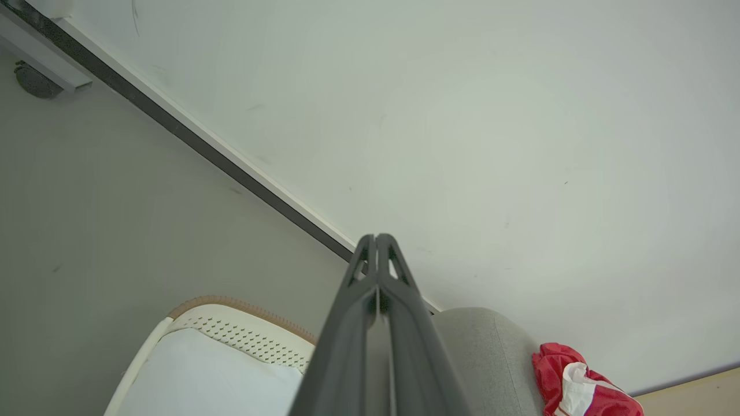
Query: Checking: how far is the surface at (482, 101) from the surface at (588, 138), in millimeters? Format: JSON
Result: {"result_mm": 256}
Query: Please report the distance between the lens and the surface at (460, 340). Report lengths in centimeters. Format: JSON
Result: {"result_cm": 60.4}
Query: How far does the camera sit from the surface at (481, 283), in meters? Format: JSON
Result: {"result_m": 0.908}
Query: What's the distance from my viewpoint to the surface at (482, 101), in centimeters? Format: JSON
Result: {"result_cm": 57.0}
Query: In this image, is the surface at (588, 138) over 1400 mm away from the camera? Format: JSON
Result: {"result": false}
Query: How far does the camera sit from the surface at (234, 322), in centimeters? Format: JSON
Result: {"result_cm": 41.9}
